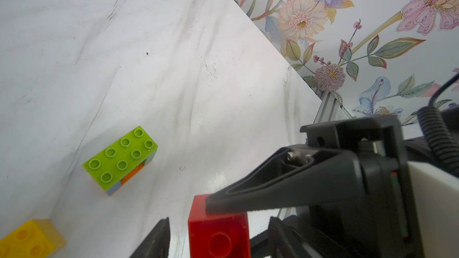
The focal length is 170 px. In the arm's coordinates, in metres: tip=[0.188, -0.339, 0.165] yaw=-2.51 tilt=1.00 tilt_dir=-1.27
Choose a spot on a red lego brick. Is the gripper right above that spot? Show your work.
Red lego brick: at (220, 249)
Going straight down, the gripper lands at: (220, 228)
Offset right in the image ≈ -0.004 m
Offset up in the image ≈ -0.008 m
Image right, in the arm's axes = (cos(yaw), sin(yaw)) = (cos(-2.51), sin(-2.51)) = (-0.807, -0.590)
Image up, in the arm's axes = (-sin(yaw), cos(yaw)) = (0.590, -0.807)
Move = offset right × image right + offset up × image up = -0.004 × (-0.807, -0.590) + (-0.008) × (0.590, -0.807) = (-0.001, 0.009) m
Target = tip + move = (0.188, -0.339) + (-0.001, 0.009) = (0.187, -0.330) m
Length of the move = √((-0.001)² + 0.009²) = 0.009 m
Lined up (within 0.02 m)? 0.009 < 0.02, so yes
